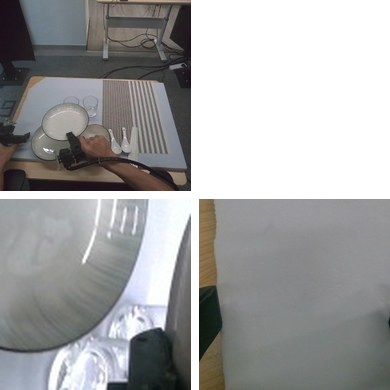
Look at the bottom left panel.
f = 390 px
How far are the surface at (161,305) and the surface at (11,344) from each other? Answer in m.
0.229 m

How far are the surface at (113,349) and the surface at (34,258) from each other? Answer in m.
0.113 m

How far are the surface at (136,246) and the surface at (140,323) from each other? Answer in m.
0.110 m

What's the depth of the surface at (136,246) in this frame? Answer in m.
0.255 m

